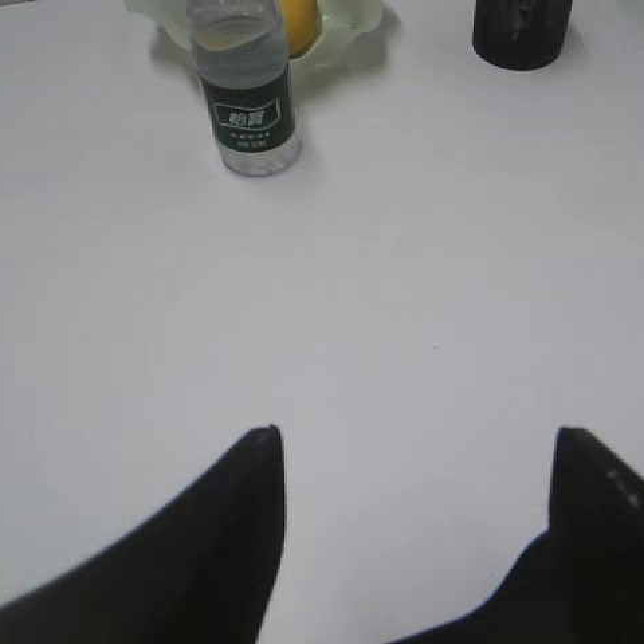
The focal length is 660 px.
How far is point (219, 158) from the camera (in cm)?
48.3
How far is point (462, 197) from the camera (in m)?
0.47
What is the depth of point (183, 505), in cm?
9.0
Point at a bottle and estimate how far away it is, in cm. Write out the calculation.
Pixel: (238, 36)
Edges: (204, 90), (289, 80)
Size in pixels = √((289 − 204)² + (90 − 80)²) = 86 px
Physical size ≈ 5.4 cm
Depth = focal length × physical size / size in pixels = 660 × 5.4 / 86 = 41.4 cm
